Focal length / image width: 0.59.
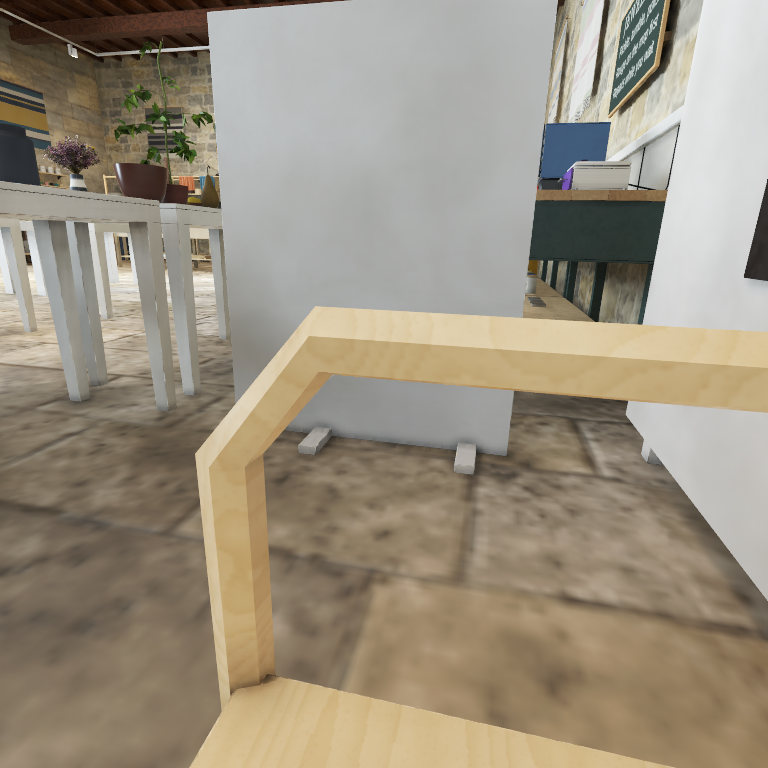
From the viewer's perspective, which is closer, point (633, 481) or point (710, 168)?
point (710, 168)

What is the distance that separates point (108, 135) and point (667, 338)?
14883 mm

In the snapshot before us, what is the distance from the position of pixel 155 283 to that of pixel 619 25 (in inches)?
151.82

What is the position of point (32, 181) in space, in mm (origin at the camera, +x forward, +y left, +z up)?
(1340, 1006, 579)

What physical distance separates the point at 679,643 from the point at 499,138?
1231mm

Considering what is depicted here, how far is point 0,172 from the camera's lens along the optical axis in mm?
1291

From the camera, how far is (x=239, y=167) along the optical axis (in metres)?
1.455

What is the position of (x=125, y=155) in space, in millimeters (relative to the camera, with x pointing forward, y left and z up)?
(11783, 6504, 5749)

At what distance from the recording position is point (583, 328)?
6.84 inches

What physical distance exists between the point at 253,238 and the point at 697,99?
4.349 feet

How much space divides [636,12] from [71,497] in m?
3.685

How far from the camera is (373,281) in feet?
4.801

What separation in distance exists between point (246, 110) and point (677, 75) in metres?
2.021

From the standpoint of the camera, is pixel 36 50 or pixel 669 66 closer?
pixel 669 66

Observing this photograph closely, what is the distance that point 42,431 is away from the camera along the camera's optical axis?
1.630 metres

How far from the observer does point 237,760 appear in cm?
22.2

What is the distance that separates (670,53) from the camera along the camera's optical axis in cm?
228.6

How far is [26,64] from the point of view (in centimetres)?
973.2

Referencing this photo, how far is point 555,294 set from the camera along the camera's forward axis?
432.8 centimetres

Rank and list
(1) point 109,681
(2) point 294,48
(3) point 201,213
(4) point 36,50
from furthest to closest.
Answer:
(4) point 36,50 → (3) point 201,213 → (2) point 294,48 → (1) point 109,681

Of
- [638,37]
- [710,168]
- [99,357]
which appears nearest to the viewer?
[710,168]

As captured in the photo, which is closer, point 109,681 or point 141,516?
point 109,681

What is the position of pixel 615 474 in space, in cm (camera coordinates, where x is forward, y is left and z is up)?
(142.9, -70.6, -27.6)
